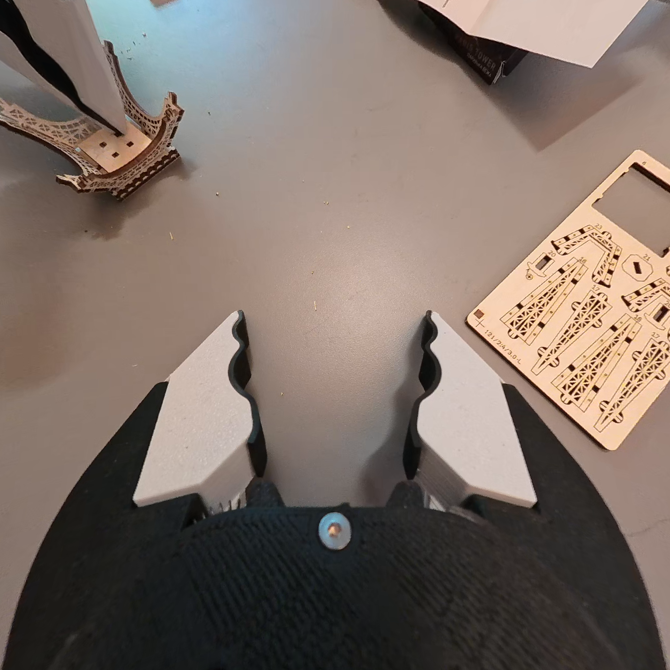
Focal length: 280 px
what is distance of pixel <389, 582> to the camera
~44 millimeters

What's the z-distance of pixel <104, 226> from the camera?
~166 millimeters

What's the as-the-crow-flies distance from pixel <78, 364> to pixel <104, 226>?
~82 millimeters

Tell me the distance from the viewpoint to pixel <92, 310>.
~153 millimeters

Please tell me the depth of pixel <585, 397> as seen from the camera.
~140 millimeters

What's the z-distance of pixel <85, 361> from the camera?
~146 millimeters

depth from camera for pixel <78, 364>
~146 millimeters

